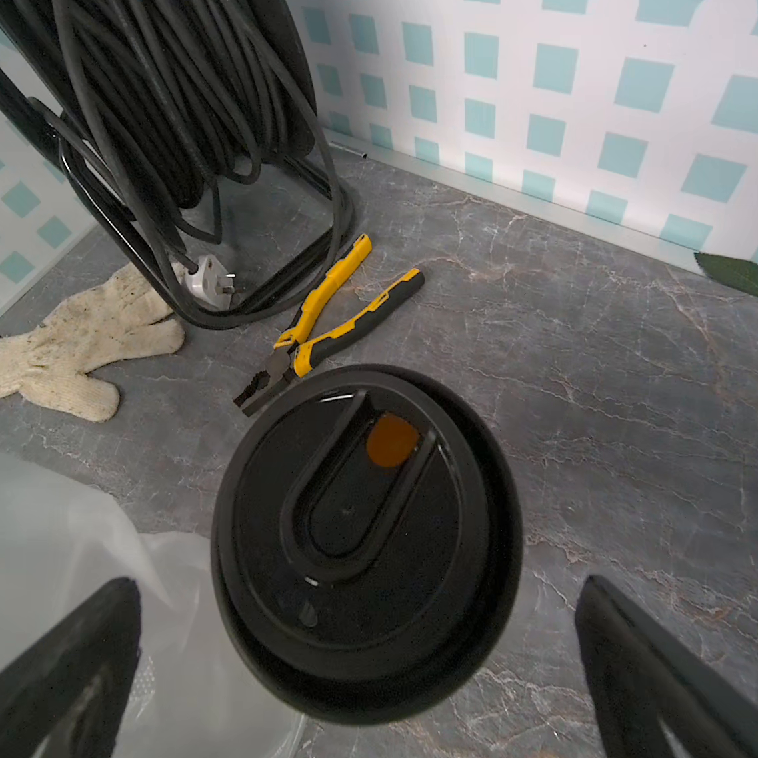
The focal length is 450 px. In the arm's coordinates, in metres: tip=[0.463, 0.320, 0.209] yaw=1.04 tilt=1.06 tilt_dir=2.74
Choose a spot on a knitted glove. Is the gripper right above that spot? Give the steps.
Knitted glove: pixel (103, 328)
Spot straight below the gripper: (371, 620)
Error right in the image ≈ -0.291 m
Error up in the image ≈ 0.248 m
Image right, in the arm's axes = (cos(yaw), sin(yaw)) = (cos(1.04), sin(1.04)) = (0.506, 0.862)
Image up, in the arm's axes = (-sin(yaw), cos(yaw)) = (-0.862, 0.506)
Move = error right × image right + error up × image up = -0.291 × (0.506, 0.862) + 0.248 × (-0.862, 0.506) = (-0.361, -0.125) m
Target = tip + move = (0.463, 0.320) + (-0.361, -0.125) = (0.102, 0.195) m
Distance to move = √((-0.361)² + (-0.125)²) = 0.382 m
Lined up (within 0.02 m)? 0.382 ≥ 0.02, so no
